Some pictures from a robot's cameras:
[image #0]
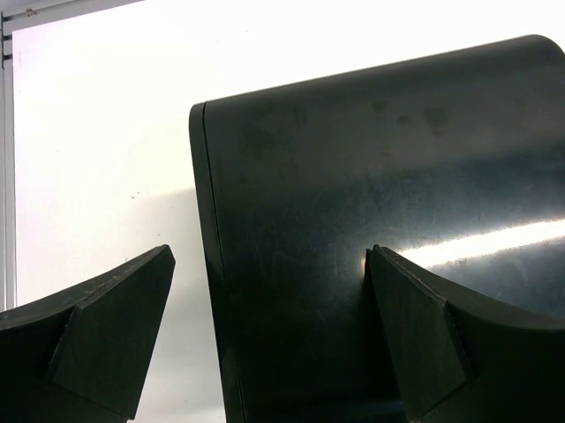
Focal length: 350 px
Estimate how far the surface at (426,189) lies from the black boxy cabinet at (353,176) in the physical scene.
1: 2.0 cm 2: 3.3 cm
2

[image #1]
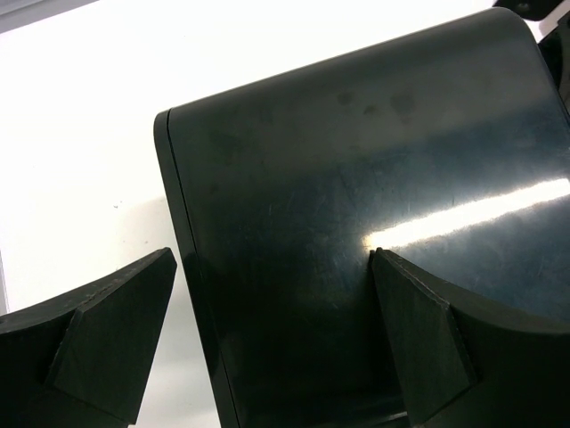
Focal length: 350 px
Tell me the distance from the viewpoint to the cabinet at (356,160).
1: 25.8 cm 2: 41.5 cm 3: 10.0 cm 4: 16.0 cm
4

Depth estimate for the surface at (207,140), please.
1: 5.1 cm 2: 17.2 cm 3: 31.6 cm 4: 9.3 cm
2

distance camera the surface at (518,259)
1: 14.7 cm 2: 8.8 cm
1

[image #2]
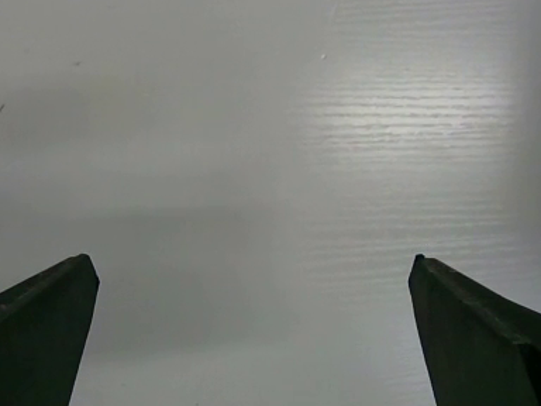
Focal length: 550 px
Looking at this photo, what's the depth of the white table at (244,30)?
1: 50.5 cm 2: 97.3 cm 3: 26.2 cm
3

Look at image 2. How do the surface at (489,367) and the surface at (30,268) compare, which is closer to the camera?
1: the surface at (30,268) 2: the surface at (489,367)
2

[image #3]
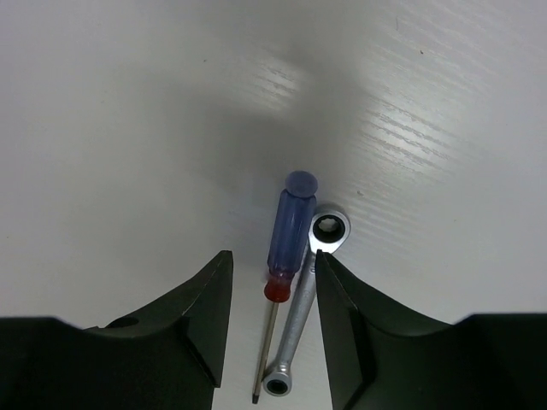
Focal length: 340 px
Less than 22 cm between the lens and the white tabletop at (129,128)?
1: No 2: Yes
2

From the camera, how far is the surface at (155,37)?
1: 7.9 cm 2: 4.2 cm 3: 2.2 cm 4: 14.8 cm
4

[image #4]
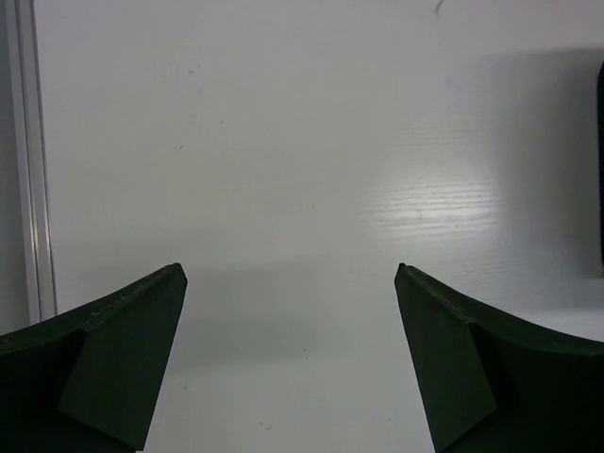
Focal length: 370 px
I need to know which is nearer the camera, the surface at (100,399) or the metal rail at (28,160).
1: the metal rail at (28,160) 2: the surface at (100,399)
2

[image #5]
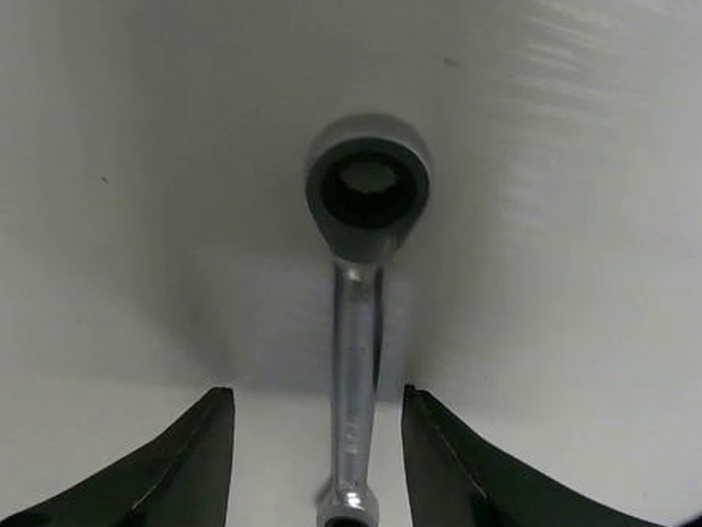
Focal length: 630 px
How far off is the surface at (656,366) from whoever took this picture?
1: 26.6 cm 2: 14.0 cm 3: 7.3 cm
2

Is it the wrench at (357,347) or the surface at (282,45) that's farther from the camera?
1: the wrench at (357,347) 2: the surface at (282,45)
1

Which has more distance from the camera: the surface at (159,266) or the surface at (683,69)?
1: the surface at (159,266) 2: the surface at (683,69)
1

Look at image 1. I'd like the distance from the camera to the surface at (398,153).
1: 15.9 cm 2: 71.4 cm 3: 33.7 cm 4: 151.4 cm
1

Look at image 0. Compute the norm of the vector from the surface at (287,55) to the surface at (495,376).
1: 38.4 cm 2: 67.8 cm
1

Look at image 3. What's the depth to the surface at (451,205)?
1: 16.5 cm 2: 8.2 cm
1

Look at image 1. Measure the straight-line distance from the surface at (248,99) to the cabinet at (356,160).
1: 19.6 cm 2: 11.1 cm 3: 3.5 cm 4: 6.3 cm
4

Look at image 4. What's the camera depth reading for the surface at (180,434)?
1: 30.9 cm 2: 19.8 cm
1

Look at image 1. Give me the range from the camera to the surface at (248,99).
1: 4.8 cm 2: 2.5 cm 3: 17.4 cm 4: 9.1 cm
3

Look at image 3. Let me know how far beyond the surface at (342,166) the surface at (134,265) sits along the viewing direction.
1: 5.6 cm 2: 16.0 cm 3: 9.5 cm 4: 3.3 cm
4

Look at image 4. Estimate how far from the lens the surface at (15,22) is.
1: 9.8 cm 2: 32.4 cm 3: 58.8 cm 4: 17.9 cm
2

